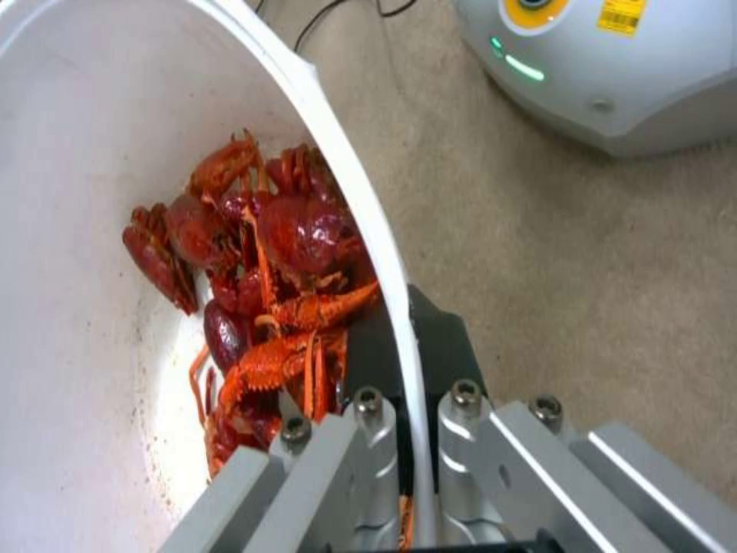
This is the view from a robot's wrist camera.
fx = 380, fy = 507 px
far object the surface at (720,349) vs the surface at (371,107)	The surface at (371,107)
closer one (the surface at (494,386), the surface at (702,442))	The surface at (702,442)
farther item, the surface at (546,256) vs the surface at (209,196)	The surface at (546,256)
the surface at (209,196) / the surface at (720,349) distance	27.2 inches
